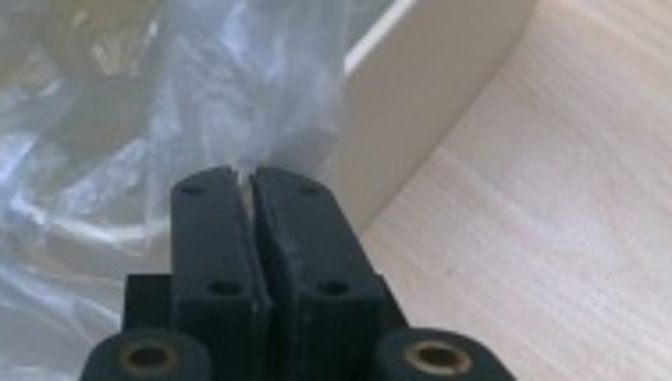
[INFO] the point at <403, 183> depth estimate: 248 mm.
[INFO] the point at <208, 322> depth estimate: 80 mm.
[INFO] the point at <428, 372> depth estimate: 72 mm.
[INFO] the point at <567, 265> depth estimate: 245 mm.
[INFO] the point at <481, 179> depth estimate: 254 mm.
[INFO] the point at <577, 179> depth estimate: 252 mm.
